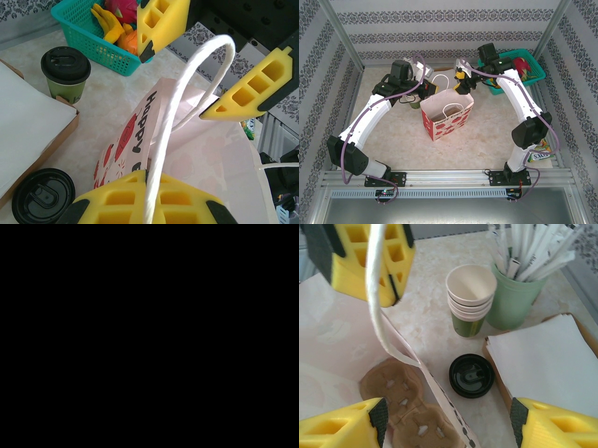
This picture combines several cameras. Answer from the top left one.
Input: Estimate the camera's range to pixel (269, 26). In millimeters, please.
Output: 129 millimetres
Input: What is the depth value of the takeout coffee seen at (65, 74) (millimeters)?
Output: 326 millimetres
Input: How far off is pixel (11, 33) from whoever took this picture (millimeters)?
Output: 478 millimetres
Input: From where the camera stands, is the cardboard box seen at (33, 126) or the teal basket seen at (100, 53) closer?
Output: the cardboard box
Input: How far does the camera sit from pixel (77, 74) (millimeters)?
Output: 336 millimetres
Input: Which is closest to the camera between pixel (199, 9) and pixel (79, 104)?
Output: pixel (199, 9)
Input: Estimate the camera's range to pixel (239, 68). In millimeters, please.
Output: 669 millimetres
